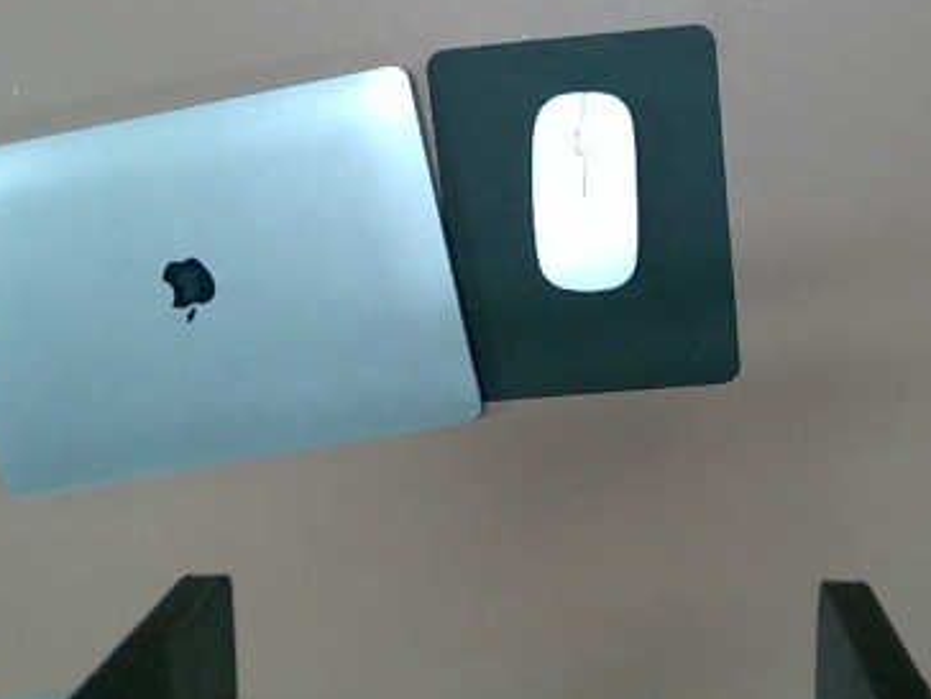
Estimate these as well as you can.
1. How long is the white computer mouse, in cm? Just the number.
11.2
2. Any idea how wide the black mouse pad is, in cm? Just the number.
16.0
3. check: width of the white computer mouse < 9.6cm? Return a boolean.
true
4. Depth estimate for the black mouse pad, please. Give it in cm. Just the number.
57.8
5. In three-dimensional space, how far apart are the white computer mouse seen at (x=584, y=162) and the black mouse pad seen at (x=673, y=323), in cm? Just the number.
10.8
